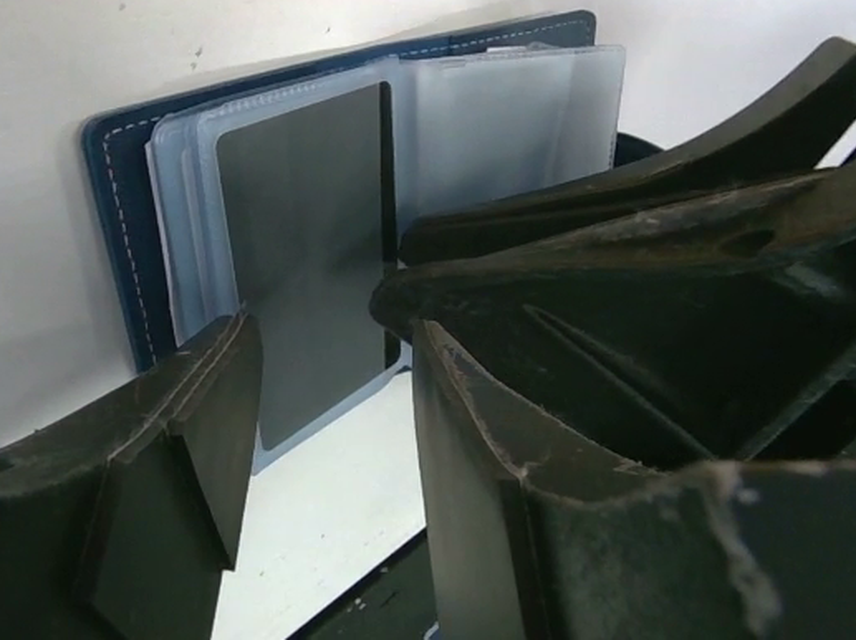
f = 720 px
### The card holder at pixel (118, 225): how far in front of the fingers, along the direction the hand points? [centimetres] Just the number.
1.6

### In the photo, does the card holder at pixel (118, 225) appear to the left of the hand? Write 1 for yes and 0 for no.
1

